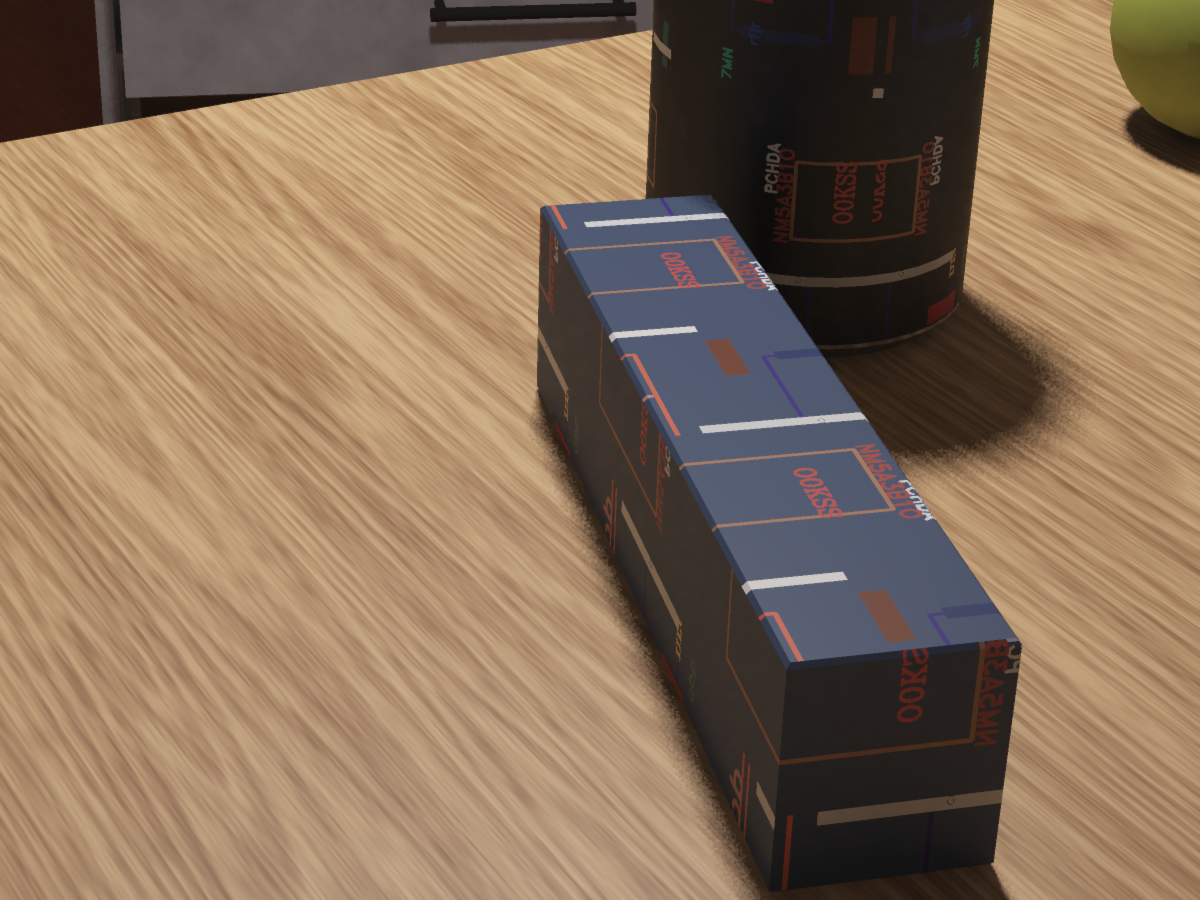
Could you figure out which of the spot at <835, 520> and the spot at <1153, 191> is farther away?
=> spot at <1153, 191>
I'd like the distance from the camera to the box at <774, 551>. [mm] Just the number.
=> 396
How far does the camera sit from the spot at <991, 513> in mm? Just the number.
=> 494
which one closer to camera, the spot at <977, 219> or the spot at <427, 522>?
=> spot at <427, 522>
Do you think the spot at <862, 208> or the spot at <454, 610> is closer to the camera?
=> spot at <454, 610>
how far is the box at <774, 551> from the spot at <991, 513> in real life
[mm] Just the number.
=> 110
